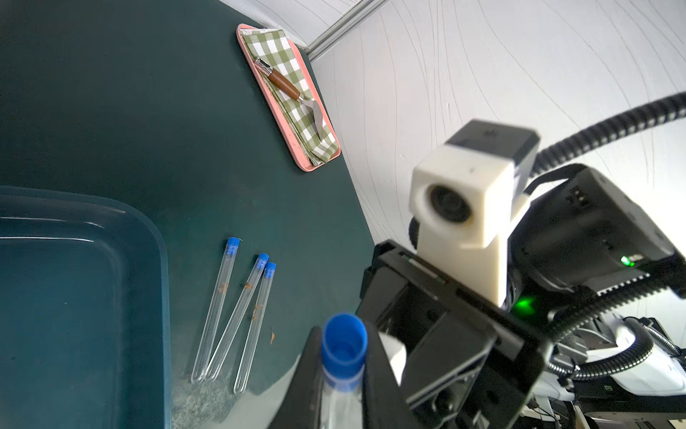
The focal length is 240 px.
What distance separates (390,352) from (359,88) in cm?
71.3

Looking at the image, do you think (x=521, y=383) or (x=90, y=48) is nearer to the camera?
(x=521, y=383)

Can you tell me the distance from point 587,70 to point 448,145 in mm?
637

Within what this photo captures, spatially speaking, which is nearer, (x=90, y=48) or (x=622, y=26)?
(x=90, y=48)

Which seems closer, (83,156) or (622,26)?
(83,156)

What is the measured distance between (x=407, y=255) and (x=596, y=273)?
0.101 meters

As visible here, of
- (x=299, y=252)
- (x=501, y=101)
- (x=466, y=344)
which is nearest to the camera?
(x=466, y=344)

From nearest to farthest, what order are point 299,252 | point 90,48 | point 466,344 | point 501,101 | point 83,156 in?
point 466,344 → point 83,156 → point 90,48 → point 299,252 → point 501,101

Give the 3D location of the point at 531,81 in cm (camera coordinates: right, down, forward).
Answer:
(42.2, -25.6, 52.7)

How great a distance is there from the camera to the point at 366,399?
0.066 metres

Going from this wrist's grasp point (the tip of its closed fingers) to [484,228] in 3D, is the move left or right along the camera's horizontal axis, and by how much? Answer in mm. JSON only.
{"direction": "right", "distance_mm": 52}

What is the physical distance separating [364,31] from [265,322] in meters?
0.718

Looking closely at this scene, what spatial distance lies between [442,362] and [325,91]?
2.517 ft

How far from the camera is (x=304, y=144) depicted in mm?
549

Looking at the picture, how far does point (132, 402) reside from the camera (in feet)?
0.670

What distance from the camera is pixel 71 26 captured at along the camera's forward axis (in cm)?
25.7

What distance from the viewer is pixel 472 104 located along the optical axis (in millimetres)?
587

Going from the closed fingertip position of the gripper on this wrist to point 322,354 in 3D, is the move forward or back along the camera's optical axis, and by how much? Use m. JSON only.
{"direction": "back", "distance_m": 0.022}

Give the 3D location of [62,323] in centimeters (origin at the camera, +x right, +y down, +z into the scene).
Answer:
(-22.5, 8.9, 19.5)

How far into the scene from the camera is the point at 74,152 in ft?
0.758

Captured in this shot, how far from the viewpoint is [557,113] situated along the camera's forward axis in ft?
1.696

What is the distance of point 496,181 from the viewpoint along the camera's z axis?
8.4cm

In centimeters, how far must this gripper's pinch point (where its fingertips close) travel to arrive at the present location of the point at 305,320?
35.2

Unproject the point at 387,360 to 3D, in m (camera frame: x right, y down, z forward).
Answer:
(0.015, 0.046, 0.076)

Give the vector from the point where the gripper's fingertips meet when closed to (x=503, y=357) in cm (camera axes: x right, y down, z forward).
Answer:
(8.2, 2.0, 2.5)

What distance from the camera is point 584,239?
13.2 cm

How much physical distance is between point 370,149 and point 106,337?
25.67 inches
